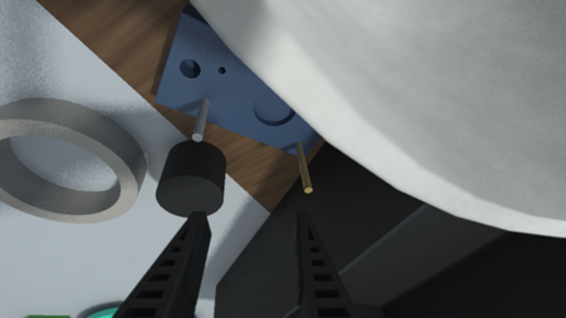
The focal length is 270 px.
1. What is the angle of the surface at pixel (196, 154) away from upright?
0°
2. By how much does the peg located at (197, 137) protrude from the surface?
3.6 centimeters
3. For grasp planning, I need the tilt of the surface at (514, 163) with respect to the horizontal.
90°
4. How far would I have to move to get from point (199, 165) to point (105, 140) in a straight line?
5.9 centimeters
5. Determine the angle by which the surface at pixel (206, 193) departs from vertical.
90°
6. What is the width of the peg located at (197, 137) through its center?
0.5 centimeters
